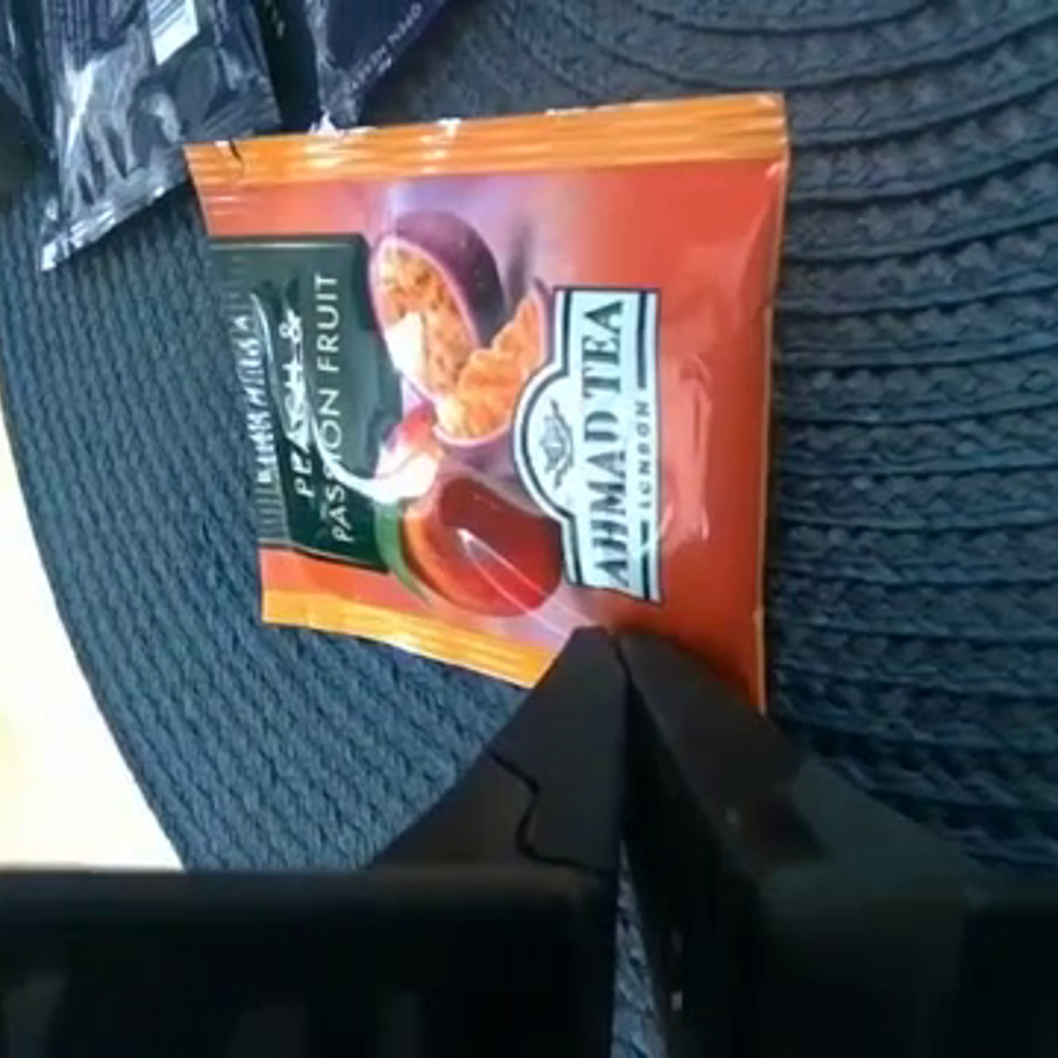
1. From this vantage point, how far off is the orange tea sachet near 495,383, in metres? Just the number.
0.103
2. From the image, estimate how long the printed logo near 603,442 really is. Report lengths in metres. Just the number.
0.031
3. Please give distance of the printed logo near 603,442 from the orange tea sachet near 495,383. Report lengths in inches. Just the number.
0.6
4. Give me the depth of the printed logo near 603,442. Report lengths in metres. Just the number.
0.097
